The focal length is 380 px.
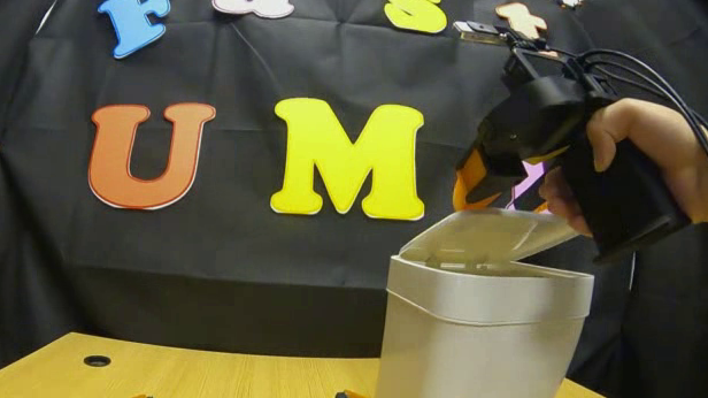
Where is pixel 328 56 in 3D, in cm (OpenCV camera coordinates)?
(-4.2, -39.7, 85.1)

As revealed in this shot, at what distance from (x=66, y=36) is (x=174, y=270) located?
79.2 cm

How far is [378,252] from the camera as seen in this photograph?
0.776 m

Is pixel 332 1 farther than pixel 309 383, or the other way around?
pixel 332 1

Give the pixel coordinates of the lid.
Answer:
(489, 238)

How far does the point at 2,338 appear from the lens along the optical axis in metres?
0.507

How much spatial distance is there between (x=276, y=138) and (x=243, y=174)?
11.6 centimetres

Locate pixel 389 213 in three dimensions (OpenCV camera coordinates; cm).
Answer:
(7.6, 3.3, 79.4)

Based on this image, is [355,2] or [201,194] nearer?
[201,194]

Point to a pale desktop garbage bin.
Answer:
(481, 364)

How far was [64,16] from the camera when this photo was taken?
2.237 ft

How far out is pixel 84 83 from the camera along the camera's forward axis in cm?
70.2

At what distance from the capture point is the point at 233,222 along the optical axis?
0.725 meters

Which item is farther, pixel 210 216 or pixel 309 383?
pixel 210 216

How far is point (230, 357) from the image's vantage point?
63.7cm

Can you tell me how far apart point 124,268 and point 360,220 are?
52.0 centimetres

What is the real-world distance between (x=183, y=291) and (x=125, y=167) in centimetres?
34.2

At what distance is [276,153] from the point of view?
2.545 ft

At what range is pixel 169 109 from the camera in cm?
74.6
